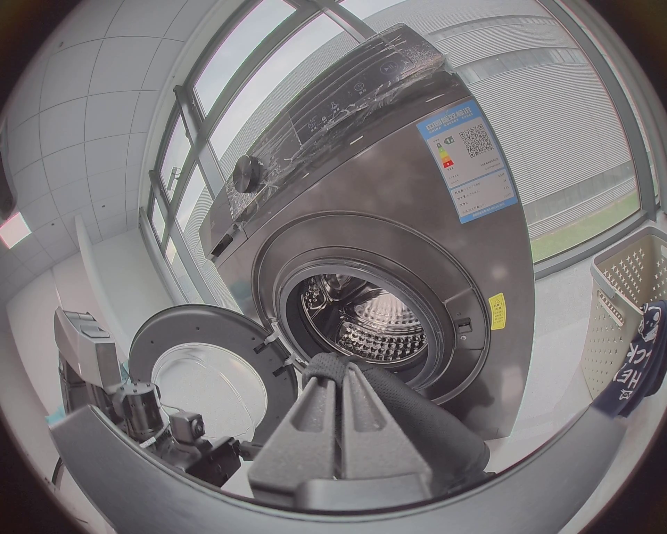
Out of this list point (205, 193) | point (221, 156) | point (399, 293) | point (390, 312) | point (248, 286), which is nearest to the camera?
point (399, 293)

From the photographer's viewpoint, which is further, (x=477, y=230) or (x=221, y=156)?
(x=221, y=156)

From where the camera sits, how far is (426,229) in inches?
7.15

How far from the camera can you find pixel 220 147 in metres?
1.245

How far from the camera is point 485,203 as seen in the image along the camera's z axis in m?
0.141

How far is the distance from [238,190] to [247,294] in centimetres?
24.8

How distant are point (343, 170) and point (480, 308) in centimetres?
23.8

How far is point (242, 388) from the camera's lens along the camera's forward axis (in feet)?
1.064

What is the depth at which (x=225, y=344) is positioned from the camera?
0.353 metres

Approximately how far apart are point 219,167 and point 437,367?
76.53 inches

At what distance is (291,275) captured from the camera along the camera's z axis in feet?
1.021

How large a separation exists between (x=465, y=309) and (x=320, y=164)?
25.7 centimetres

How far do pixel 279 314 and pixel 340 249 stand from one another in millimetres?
228

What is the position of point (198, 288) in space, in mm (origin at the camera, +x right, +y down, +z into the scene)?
(-2006, 317, 2284)

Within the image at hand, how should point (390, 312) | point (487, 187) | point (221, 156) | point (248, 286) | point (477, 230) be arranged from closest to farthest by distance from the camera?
point (487, 187)
point (477, 230)
point (248, 286)
point (390, 312)
point (221, 156)

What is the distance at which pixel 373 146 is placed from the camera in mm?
167

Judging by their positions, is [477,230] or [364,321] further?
[364,321]

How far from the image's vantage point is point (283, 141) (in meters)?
0.203

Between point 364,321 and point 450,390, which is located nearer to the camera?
point 450,390

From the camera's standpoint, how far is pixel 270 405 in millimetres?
379

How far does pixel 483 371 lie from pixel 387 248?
0.825ft

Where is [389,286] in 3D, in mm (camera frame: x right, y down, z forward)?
(73, 25, 232)

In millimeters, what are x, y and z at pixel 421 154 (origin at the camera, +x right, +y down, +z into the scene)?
(87, -112, 151)
